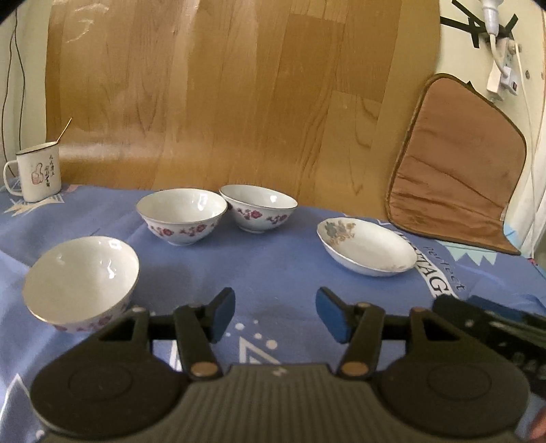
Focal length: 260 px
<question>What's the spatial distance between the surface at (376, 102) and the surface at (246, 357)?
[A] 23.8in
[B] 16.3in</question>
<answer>[B]</answer>
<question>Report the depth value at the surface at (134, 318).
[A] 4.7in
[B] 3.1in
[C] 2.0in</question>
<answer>[B]</answer>
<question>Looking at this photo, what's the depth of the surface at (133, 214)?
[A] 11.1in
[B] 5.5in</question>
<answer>[A]</answer>
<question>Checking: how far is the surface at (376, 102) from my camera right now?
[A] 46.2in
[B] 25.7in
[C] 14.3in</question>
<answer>[C]</answer>
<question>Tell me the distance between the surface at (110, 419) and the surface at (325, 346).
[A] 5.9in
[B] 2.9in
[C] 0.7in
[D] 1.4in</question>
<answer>[A]</answer>
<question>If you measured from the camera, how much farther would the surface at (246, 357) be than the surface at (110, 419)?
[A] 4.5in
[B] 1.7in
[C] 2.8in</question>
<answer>[A]</answer>
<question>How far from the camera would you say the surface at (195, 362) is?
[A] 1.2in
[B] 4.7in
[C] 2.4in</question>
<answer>[C]</answer>
